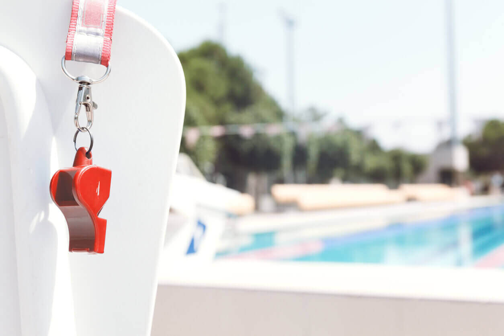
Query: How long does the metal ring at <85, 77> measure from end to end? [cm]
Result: Roughly 2.4 cm.
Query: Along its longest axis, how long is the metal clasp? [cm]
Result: It comes to about 2.6 cm.
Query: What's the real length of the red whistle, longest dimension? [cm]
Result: Probably 5.3 cm.
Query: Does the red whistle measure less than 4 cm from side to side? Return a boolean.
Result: True
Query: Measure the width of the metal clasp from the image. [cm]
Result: The metal clasp: about 1.2 cm.
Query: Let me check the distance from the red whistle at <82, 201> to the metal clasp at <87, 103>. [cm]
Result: I get 5.3 cm.
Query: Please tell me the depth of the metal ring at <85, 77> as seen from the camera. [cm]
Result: Estimated at 35.5 cm.
